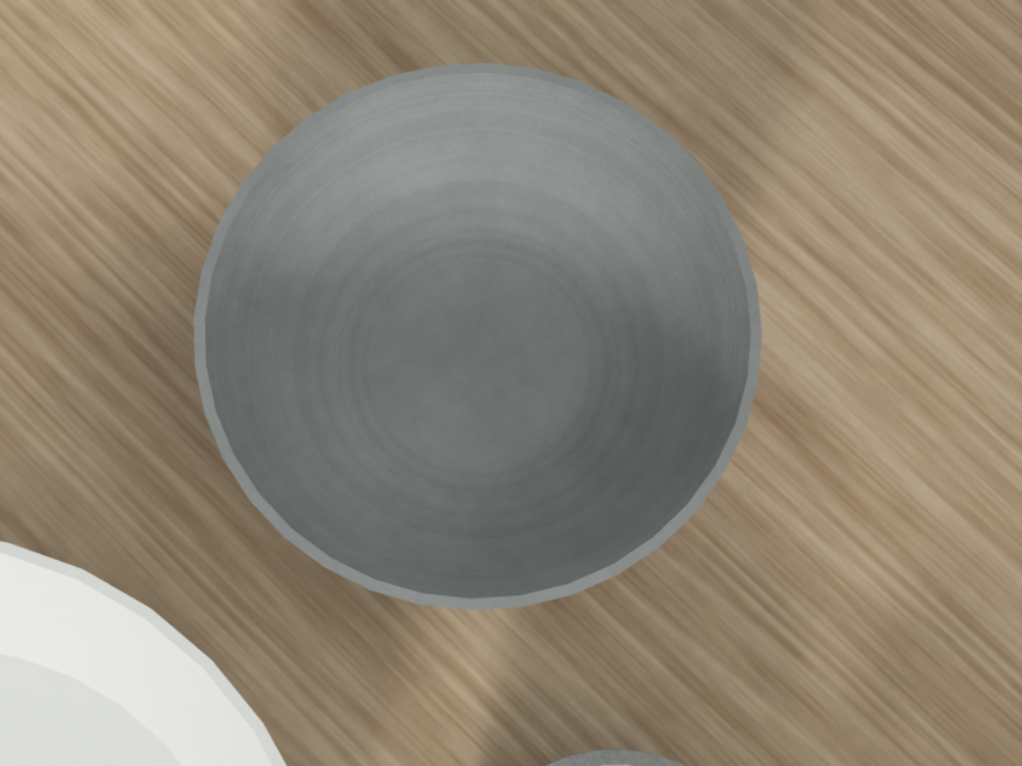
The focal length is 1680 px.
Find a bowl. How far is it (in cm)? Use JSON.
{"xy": [477, 336], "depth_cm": 49.6}
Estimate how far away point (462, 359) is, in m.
0.495
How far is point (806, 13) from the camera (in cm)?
52.8
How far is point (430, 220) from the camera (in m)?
0.501
